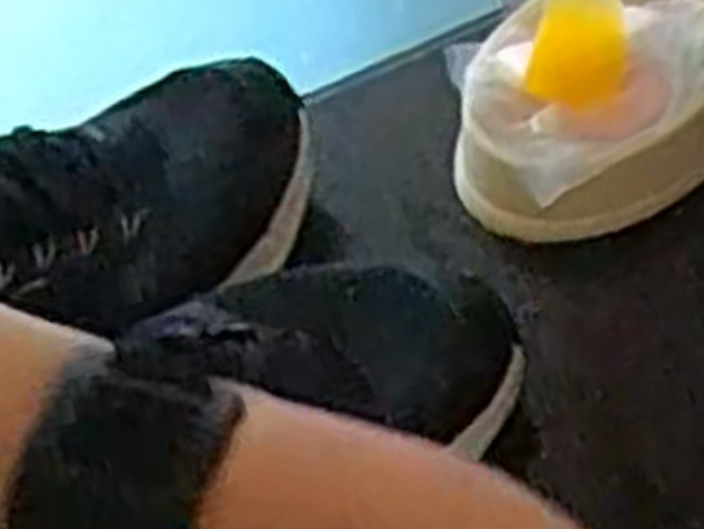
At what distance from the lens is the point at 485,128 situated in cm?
60.5

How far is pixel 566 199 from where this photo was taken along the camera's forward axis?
1.887ft

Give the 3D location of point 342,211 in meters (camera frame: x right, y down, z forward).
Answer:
(-0.004, -0.025, 0.682)

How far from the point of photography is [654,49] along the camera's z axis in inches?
23.40

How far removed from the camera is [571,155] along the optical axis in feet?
1.878

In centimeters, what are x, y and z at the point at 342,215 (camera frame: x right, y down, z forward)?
(-0.4, -2.3, 67.9)

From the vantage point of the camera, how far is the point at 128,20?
1.419 metres

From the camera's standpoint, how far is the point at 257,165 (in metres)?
0.605

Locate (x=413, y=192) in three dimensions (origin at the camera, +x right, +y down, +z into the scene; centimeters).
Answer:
(2.9, -3.3, 66.4)

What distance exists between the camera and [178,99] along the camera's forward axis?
2.075ft

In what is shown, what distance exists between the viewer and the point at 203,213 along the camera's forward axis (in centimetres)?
59.2

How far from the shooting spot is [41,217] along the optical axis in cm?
57.5

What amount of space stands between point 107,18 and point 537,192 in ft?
3.071
